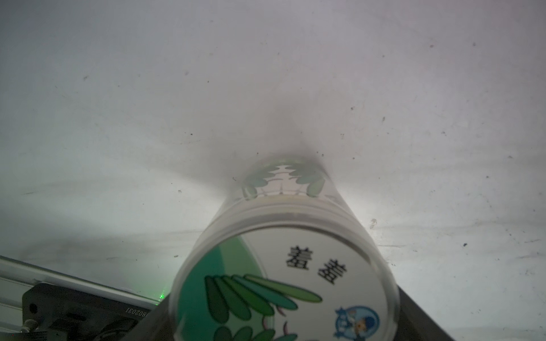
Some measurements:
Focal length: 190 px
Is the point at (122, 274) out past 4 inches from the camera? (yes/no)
Yes.
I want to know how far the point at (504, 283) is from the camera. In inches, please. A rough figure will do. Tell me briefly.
From the viewpoint of this photo, the point at (504, 283) is 7 inches away.
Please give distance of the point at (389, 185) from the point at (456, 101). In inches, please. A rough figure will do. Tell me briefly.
From the point at (389, 185) to the point at (456, 101) it is 3 inches.
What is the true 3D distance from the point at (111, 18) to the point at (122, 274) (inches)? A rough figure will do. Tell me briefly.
As the crow flies, the point at (111, 18) to the point at (122, 274) is 7 inches.
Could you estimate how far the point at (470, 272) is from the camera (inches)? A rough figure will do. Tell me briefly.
In camera coordinates, the point at (470, 272) has a depth of 7 inches.
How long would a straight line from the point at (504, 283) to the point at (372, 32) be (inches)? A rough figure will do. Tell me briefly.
Taking depth into account, the point at (504, 283) and the point at (372, 32) are 9 inches apart.
